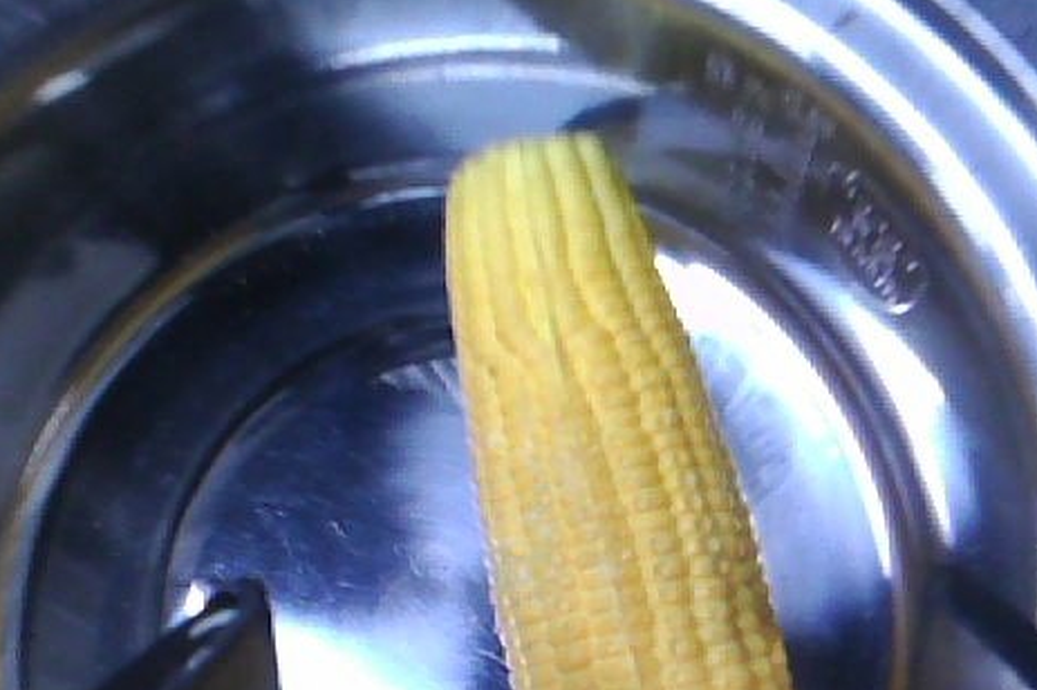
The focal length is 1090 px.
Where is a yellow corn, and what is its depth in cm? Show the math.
Pixel: (619, 556)
Edge pixels: (490, 569), (748, 510)
Apparent size = sqrt((748 - 490)^2 + (569 - 510)^2) = 265 px
Actual size: about 4.6 cm
Distance from the camera = focal length * actual size / apparent size = 1090 * 4.6 / 265 = 18.9 cm
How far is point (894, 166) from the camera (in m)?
0.182
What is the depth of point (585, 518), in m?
0.183
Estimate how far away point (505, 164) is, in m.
0.216
